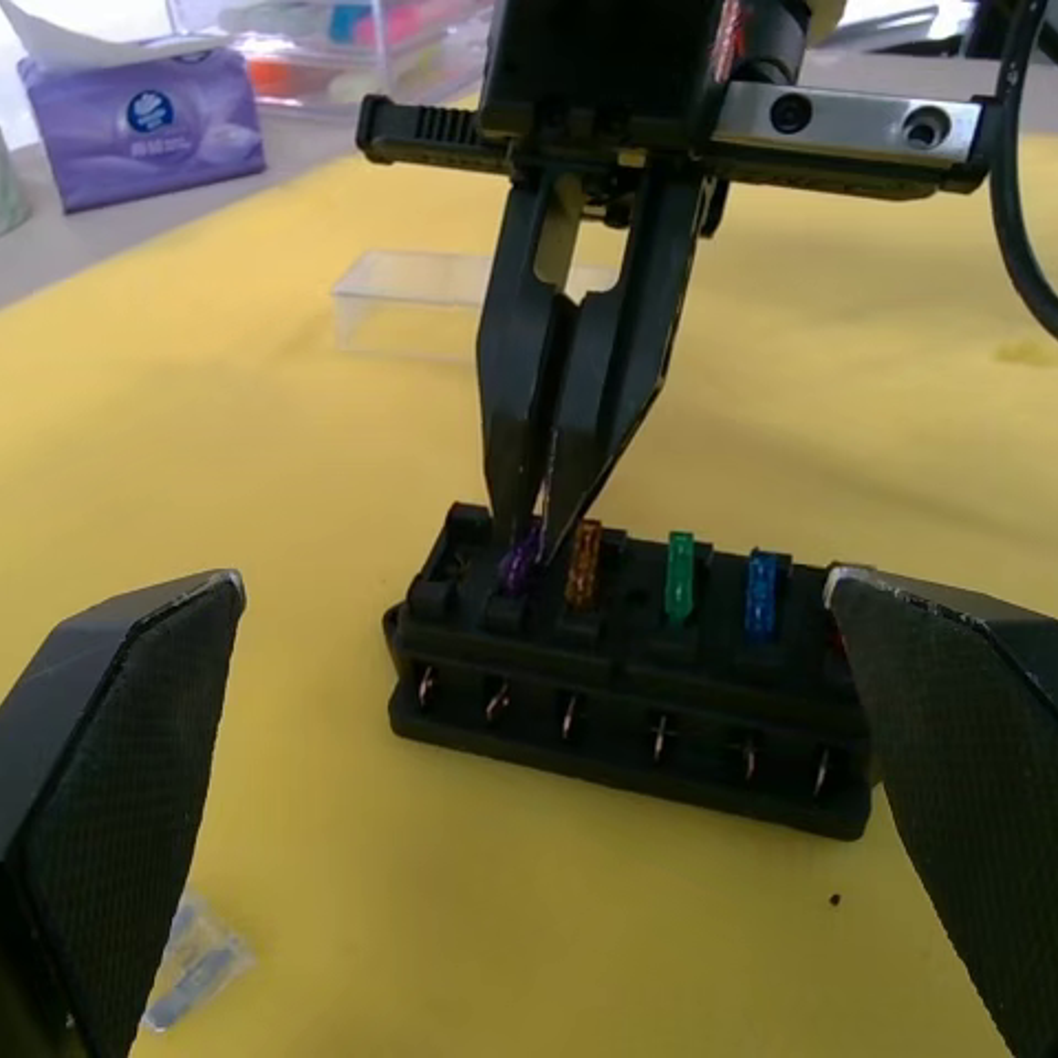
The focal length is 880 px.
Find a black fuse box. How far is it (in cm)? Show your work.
Location: (710, 715)
Edges: (611, 783), (665, 547)
Size in pixels = sqrt((665 - 611)^2 + (783 - 547)^2) = 242 px
Real size ≈ 4.8 cm
Depth = focal length * real size / size in pixels = 880 * 4.8 / 242 = 17.5 cm
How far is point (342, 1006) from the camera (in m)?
0.140
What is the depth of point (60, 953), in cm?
6.1
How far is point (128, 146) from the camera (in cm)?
46.6
